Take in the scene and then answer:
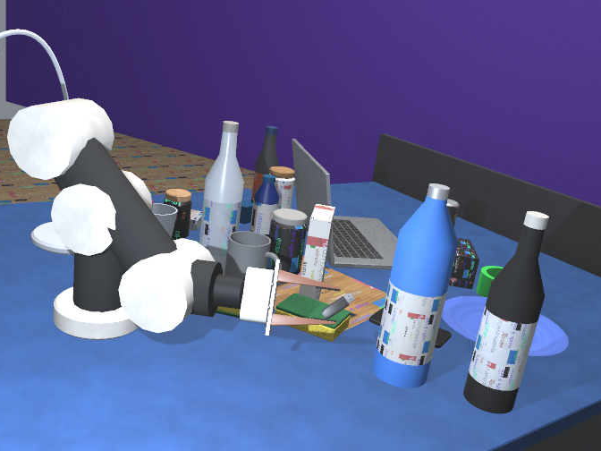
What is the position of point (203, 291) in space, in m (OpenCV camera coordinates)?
(-0.139, 0.094, 0.942)

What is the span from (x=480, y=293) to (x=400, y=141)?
83.5cm

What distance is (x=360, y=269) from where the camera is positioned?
145.7cm

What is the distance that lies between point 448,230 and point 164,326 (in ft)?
1.417

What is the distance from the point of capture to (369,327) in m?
1.194

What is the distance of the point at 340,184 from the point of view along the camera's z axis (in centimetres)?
213.9

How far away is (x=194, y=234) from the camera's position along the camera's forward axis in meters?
1.516

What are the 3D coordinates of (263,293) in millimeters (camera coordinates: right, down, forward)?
(-54, 99, 957)

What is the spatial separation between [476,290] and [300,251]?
0.403 metres

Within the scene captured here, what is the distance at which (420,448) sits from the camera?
2.880 ft

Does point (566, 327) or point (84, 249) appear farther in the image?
point (566, 327)

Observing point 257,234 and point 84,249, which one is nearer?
point 84,249

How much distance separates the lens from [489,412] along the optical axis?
985mm

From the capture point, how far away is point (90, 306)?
102.7 cm

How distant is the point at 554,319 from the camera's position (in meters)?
1.347

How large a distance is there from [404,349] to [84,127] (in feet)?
1.907

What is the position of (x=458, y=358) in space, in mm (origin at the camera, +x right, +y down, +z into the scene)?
(270, 227, 1132)

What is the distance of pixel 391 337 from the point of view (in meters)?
1.003

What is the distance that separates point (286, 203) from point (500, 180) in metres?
0.644

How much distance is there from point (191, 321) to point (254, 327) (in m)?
0.107
